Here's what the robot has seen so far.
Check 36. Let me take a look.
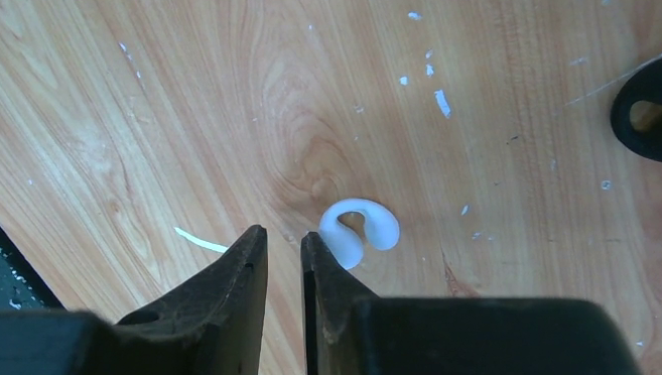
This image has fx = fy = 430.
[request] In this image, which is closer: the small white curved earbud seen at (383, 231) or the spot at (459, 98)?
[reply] the spot at (459, 98)
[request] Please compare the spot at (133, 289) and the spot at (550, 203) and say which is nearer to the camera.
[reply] the spot at (550, 203)
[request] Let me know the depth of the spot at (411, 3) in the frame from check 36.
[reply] 4.6 in
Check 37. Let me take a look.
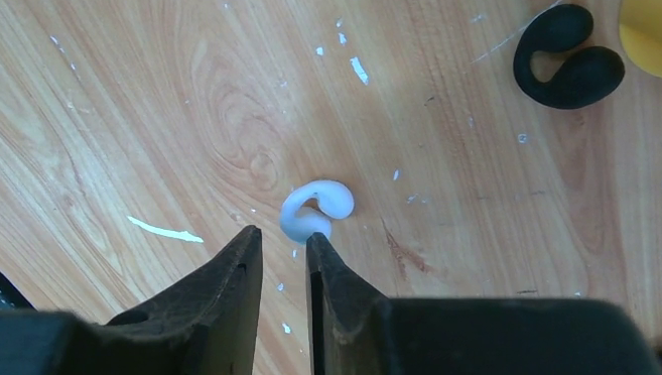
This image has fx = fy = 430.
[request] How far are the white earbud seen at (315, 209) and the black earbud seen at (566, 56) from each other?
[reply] 3.6 in
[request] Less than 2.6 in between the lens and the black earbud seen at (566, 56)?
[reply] no
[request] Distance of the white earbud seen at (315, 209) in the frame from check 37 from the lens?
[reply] 6.3 in
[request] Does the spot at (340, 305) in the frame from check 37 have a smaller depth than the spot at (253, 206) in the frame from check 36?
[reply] yes
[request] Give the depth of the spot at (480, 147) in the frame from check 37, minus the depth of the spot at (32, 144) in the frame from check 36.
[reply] -1.1 in
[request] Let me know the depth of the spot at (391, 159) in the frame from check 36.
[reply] 5.6 in
